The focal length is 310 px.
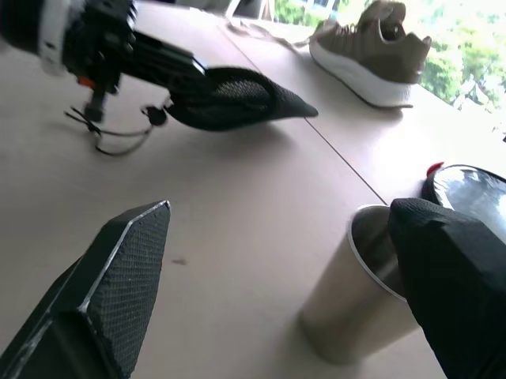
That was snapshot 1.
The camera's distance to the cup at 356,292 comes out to 14.8 cm.
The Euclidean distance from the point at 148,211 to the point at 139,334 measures 3.1 cm.
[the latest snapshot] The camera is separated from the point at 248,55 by 49.0 cm.
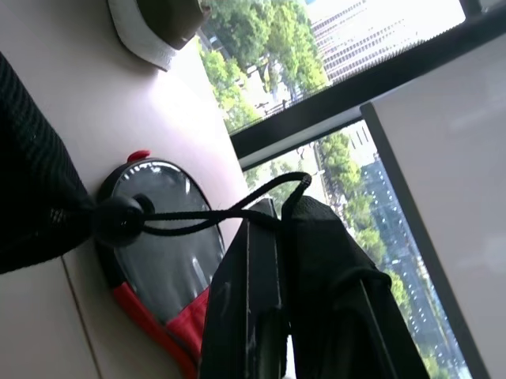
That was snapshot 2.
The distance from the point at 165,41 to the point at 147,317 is 33.5 cm.
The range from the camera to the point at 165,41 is 40.3 cm.
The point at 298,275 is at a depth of 6.3 cm.
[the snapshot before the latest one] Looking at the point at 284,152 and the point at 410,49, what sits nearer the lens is the point at 284,152.
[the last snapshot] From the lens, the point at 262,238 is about 7.2 cm away.
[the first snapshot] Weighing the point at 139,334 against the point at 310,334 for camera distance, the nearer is the point at 139,334.
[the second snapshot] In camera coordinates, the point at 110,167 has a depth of 28.5 cm.
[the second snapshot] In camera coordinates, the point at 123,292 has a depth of 22.6 cm.
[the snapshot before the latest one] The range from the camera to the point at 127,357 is 6.8 cm.
